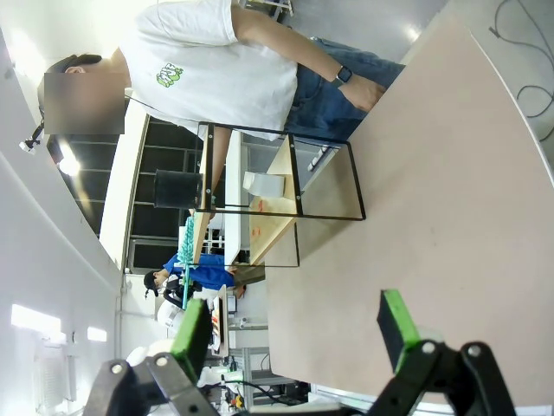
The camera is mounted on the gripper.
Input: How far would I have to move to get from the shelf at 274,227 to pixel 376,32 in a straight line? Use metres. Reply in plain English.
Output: Pixel 376,32 lies at a distance from the shelf at 274,227 of about 1.950 m.
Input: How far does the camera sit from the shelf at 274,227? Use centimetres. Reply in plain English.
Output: Relative to the camera, the shelf at 274,227 sits at a depth of 72.6 cm.
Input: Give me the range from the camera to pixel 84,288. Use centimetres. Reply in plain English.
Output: Measured from the camera, pixel 84,288 is 337.2 cm away.
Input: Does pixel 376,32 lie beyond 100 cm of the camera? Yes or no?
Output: Yes.
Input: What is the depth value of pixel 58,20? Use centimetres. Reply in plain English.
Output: The camera sees pixel 58,20 at a depth of 295.3 cm.
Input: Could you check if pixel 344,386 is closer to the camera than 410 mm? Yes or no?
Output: No.
